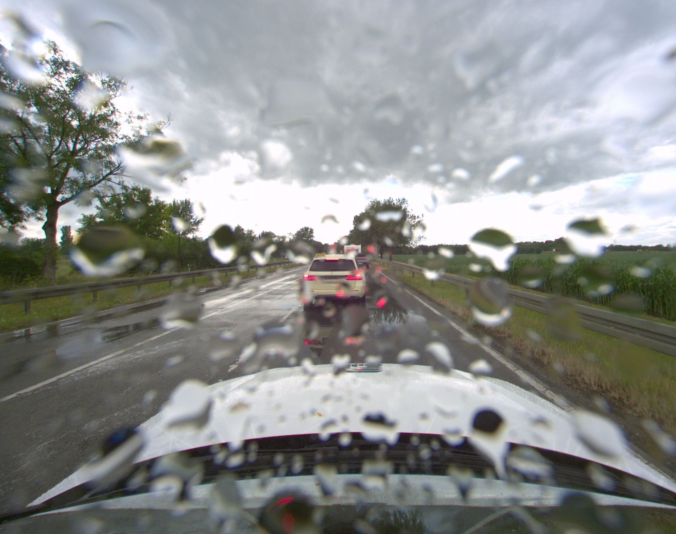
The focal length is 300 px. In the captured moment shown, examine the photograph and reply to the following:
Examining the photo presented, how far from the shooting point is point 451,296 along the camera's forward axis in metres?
8.93

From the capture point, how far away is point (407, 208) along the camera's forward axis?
50.3 metres

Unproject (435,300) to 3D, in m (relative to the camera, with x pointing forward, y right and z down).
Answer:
(8.91, 2.98, 0.99)

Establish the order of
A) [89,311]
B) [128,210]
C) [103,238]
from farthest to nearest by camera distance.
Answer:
1. [103,238]
2. [128,210]
3. [89,311]

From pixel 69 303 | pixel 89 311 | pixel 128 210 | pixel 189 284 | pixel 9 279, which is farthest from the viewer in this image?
pixel 128 210

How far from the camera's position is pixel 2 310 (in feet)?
30.8

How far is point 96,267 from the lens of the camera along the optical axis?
118ft

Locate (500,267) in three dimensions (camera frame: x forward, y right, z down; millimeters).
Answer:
(21916, 12288, 47)

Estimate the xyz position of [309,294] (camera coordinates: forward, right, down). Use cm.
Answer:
(800, -71, 71)

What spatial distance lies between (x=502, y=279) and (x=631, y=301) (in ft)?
35.7

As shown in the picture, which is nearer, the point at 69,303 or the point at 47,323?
the point at 47,323

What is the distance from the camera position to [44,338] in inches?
336

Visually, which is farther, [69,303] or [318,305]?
[69,303]

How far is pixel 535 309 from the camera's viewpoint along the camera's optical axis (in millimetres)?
5161

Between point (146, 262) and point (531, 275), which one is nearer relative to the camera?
point (531, 275)

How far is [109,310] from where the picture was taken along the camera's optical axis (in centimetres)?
929

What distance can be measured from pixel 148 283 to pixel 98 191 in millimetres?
6897

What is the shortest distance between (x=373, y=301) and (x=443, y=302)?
2036 millimetres

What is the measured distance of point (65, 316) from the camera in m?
8.33

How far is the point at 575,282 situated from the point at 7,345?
2030cm

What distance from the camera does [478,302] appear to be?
7883 millimetres

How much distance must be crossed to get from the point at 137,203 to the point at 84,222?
10692 mm

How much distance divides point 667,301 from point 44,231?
25.3 metres
